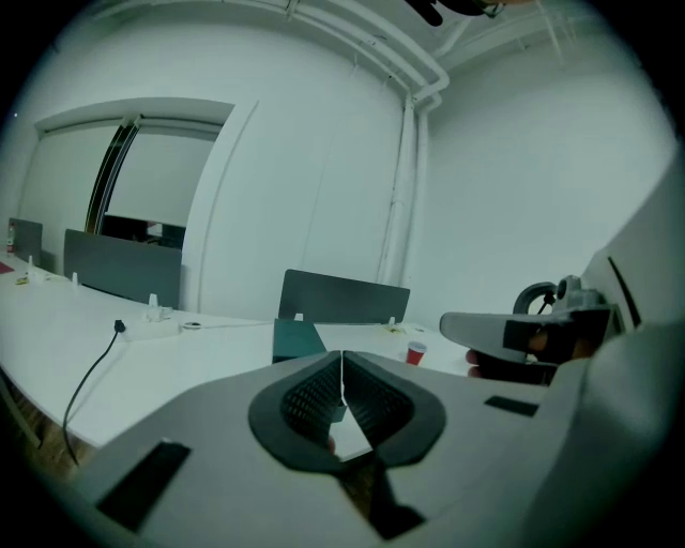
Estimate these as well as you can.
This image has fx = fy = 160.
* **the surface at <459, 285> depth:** 908 millimeters.
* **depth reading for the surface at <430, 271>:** 1077 millimeters.
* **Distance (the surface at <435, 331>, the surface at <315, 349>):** 953 millimeters.
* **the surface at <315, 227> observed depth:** 818 millimeters.
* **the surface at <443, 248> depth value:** 1017 millimeters.
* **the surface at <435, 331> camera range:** 1013 millimeters.
